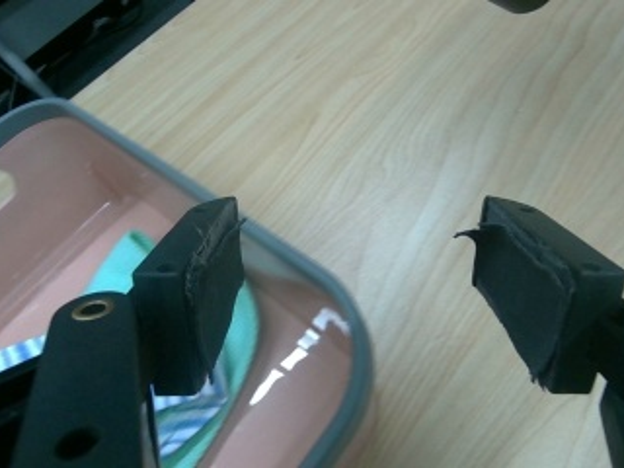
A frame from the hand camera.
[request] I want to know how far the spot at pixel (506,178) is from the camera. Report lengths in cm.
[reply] 24.5 cm
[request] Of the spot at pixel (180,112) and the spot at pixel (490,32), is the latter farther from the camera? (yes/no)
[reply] No
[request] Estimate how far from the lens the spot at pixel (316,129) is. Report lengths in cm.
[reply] 31.0 cm
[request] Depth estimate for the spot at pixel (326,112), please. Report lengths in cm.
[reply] 31.7 cm
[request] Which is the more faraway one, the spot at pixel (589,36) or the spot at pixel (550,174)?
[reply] The spot at pixel (589,36)
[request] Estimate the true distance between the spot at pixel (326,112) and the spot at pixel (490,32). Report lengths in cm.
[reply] 13.9 cm
